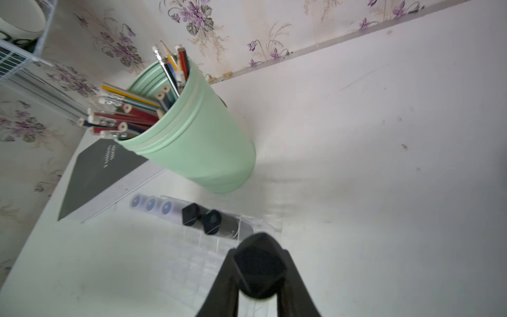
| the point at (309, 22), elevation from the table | 0.9 inches |
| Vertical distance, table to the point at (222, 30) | 2.7 inches |
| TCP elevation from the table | 5.3 inches |
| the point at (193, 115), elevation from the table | 5.3 inches |
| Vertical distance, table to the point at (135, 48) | 4.1 inches |
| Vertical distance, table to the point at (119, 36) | 5.3 inches |
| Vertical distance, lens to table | 9.2 inches |
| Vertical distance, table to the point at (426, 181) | 0.0 inches |
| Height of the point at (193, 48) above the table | 2.4 inches |
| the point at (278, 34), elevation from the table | 1.0 inches |
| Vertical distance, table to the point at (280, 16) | 2.0 inches |
